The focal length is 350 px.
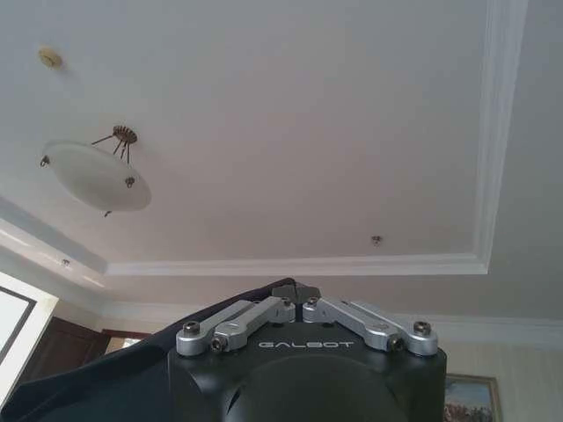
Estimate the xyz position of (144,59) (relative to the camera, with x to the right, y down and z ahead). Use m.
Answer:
(-0.571, -0.663, 1.470)

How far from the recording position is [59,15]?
135.7 cm

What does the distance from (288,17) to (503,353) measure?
3062mm

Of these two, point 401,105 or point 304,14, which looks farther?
point 401,105

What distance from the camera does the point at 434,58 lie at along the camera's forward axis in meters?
1.30

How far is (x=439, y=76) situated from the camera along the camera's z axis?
135.1cm

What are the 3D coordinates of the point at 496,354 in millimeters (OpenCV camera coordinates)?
(1820, 1177, 2840)

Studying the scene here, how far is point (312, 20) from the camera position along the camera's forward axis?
4.064 feet

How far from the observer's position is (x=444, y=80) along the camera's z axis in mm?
1361

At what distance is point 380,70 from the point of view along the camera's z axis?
136.1 cm

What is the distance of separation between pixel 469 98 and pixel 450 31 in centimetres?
32.1

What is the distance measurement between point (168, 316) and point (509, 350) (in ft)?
11.71

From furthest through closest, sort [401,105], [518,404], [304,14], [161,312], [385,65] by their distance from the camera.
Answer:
[161,312]
[518,404]
[401,105]
[385,65]
[304,14]

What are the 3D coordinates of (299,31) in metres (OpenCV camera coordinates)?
(0.081, -0.679, 1.275)

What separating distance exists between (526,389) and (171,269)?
309.5 centimetres

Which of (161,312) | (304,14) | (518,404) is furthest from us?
(161,312)

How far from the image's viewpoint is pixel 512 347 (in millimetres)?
2820

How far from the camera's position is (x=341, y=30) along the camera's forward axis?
1.25 meters

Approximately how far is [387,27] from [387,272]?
5.723 ft

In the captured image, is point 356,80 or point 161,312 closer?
point 356,80

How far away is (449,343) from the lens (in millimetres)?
3054

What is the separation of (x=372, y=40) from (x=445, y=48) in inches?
10.64
